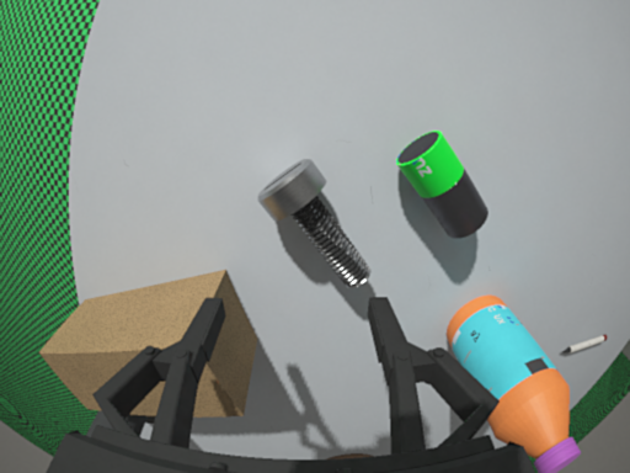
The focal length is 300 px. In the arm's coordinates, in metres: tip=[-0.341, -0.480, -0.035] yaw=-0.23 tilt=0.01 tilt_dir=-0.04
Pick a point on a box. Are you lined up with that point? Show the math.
Box: at (158, 324)
Going straight down, the gripper lands at: (298, 251)
Gap right in the image: about -0.086 m
Gap up in the image: about -0.021 m
Image right, in the arm's axes = (cos(yaw), sin(yaw)) = (cos(-0.23), sin(-0.23)) = (0.974, -0.228)
Image up, in the arm's axes = (-sin(yaw), cos(yaw)) = (0.228, 0.974)
Move = gap right * image right + gap up * image up = -0.086 * (0.974, -0.228) + (-0.021) * (0.228, 0.974) = (-0.089, -0.001) m
Goal = tip + move = (-0.341, -0.480) + (-0.089, -0.001) = (-0.430, -0.481) m
Distance to move = sqrt((-0.089)^2 + (-0.001)^2) = 0.089 m
Lined up (within 0.02 m)? 0.089 >= 0.02, so no
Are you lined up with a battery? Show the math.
Battery: at (443, 184)
Going straight down, the gripper lands at: (298, 251)
Gap right in the image: about 0.083 m
Gap up in the image: about 0.055 m
Image right, in the arm's axes = (cos(yaw), sin(yaw)) = (cos(-0.23), sin(-0.23)) = (0.974, -0.228)
Image up, in the arm's axes = (-sin(yaw), cos(yaw)) = (0.228, 0.974)
Move = gap right * image right + gap up * image up = 0.083 * (0.974, -0.228) + 0.055 * (0.228, 0.974) = (0.093, 0.035) m
Goal = tip + move = (-0.341, -0.480) + (0.093, 0.035) = (-0.248, -0.445) m
Distance to move = sqrt(0.093^2 + 0.035^2) = 0.099 m
Lined up (within 0.02 m)? 0.099 >= 0.02, so no
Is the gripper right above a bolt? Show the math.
Bolt: at (314, 218)
Going straight down, the gripper lands at: (298, 251)
Gap right in the image: about 0.011 m
Gap up in the image: about 0.033 m
Image right, in the arm's axes = (cos(yaw), sin(yaw)) = (cos(-0.23), sin(-0.23)) = (0.974, -0.228)
Image up, in the arm's axes = (-sin(yaw), cos(yaw)) = (0.228, 0.974)
Move = gap right * image right + gap up * image up = 0.011 * (0.974, -0.228) + 0.033 * (0.228, 0.974) = (0.018, 0.030) m
Goal = tip + move = (-0.341, -0.480) + (0.018, 0.030) = (-0.323, -0.450) m
Distance to move = sqrt(0.018^2 + 0.030^2) = 0.035 m
Lined up (within 0.02 m)? 0.035 >= 0.02, so no
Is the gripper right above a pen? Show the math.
Pen: at (586, 344)
Going straight down, the gripper lands at: (298, 251)
Gap right in the image: about 0.376 m
Gap up in the image: about -0.153 m
Image right, in the arm's axes = (cos(yaw), sin(yaw)) = (cos(-0.23), sin(-0.23)) = (0.974, -0.228)
Image up, in the arm's axes = (-sin(yaw), cos(yaw)) = (0.228, 0.974)
Move = gap right * image right + gap up * image up = 0.376 * (0.974, -0.228) + (-0.153) * (0.228, 0.974) = (0.331, -0.235) m
Goal = tip + move = (-0.341, -0.480) + (0.331, -0.235) = (-0.010, -0.715) m
Distance to move = sqrt(0.331^2 + (-0.235)^2) = 0.406 m
Lined up (within 0.02 m)? 0.406 >= 0.02, so no
